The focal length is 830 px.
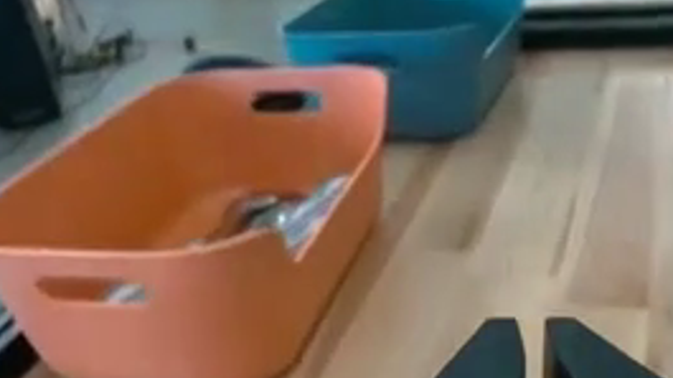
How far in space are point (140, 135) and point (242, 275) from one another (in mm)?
185

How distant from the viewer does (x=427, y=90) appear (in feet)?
1.76

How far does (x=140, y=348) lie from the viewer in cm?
34.4

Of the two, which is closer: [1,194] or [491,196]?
[1,194]

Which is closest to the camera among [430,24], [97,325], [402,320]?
[97,325]

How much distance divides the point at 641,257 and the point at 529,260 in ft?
0.18

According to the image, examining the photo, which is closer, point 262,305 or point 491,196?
point 262,305

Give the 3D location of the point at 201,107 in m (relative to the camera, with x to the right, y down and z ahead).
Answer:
(-0.077, -0.047, 0.504)

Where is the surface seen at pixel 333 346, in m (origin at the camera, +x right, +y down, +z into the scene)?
(0.000, 0.070, 0.371)

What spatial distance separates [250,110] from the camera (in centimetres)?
50.0

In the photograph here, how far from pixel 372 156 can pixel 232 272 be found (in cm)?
13.6

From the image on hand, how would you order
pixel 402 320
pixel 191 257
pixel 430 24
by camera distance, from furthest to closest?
pixel 430 24 → pixel 402 320 → pixel 191 257

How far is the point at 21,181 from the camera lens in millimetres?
397

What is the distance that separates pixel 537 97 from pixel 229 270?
0.35m

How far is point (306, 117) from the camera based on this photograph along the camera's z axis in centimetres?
49.0

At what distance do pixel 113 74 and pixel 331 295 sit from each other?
3.50 metres

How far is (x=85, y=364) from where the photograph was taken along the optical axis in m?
0.36

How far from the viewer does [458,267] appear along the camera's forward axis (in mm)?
411

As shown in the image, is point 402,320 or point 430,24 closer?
point 402,320

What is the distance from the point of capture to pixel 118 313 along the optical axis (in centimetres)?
33.4

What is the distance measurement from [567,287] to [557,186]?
0.11 meters

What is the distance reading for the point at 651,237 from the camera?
403 millimetres

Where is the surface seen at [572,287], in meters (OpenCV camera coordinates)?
(0.112, 0.047, 0.377)
